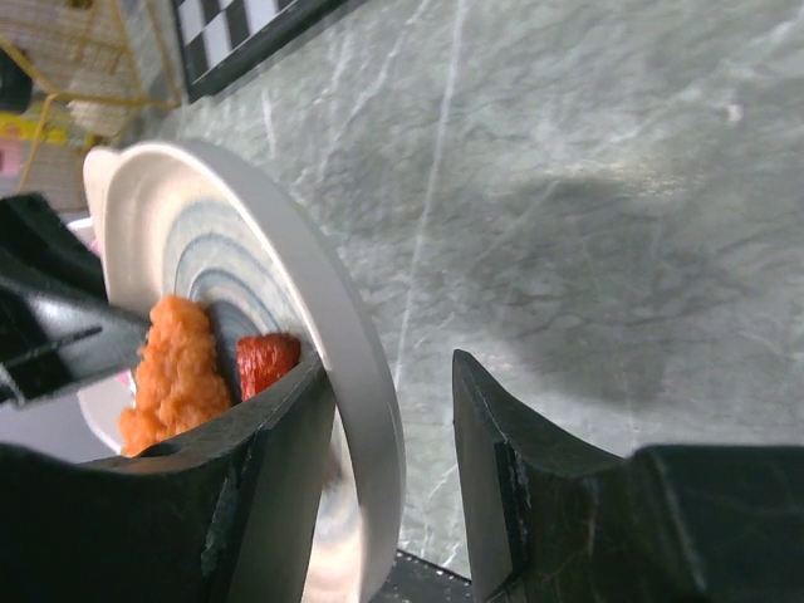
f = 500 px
Q: Turning the photo 90 degrees so its right edge becomes the bottom, would the food @ (266, 357) be below or above the gripper?
A: above
Q: Suppose I mirror this picture across its vertical axis. Would the plate @ (194, 225) then appear on the left or right?
A: right
Q: Compared with the spot now at the image centre, does the food @ (266, 357) slip out of the picture later or earlier when the camera turns right?
A: earlier
